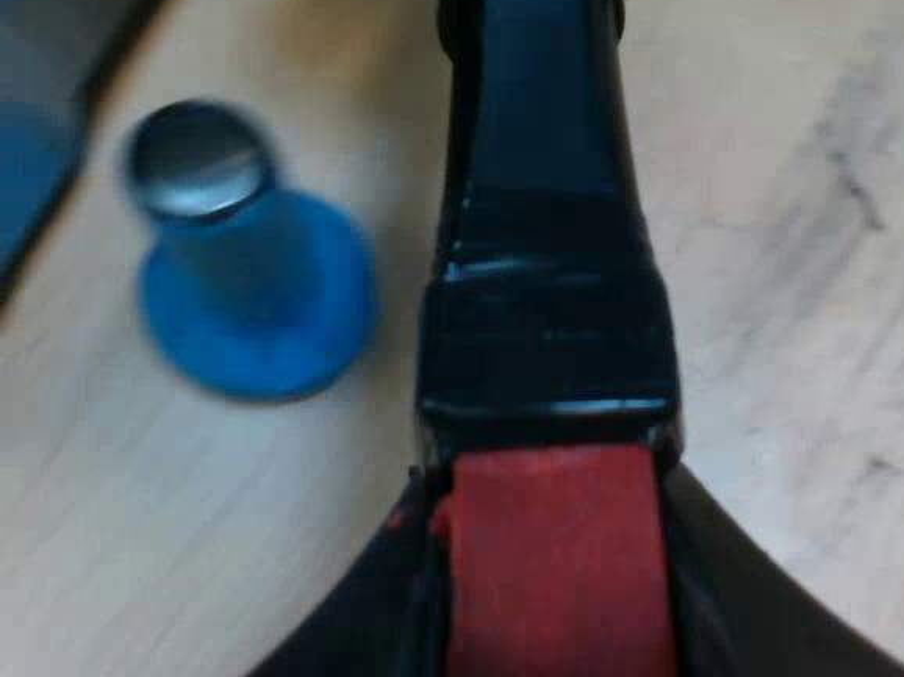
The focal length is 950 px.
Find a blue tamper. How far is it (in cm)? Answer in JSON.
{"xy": [258, 294], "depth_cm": 18.2}
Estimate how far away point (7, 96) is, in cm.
18.6
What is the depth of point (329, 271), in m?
0.205
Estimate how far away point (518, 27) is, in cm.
11.8
